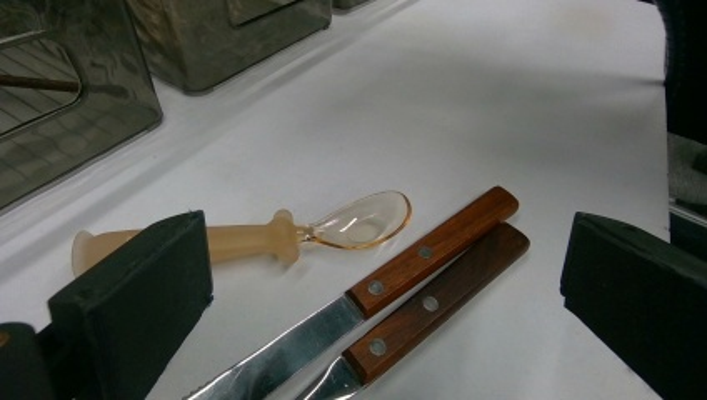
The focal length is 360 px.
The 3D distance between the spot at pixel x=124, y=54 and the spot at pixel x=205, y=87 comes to 6.0 cm.
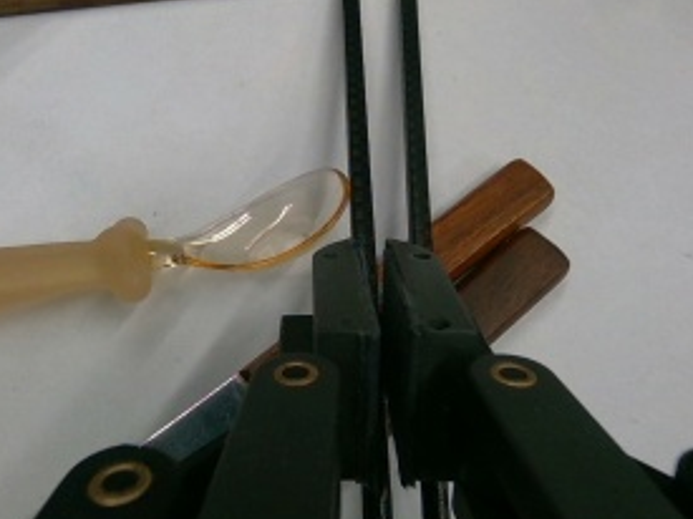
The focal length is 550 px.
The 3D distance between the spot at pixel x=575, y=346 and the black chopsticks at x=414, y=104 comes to 8.5 cm.
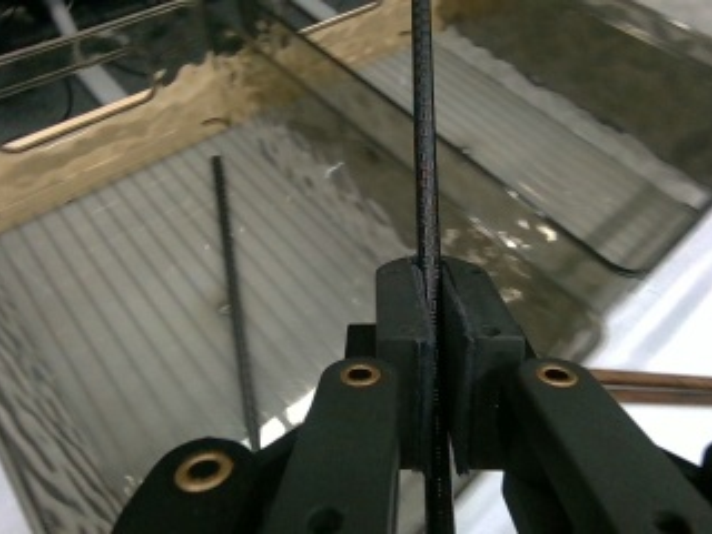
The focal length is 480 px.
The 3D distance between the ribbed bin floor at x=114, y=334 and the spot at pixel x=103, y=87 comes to 13.1 cm.
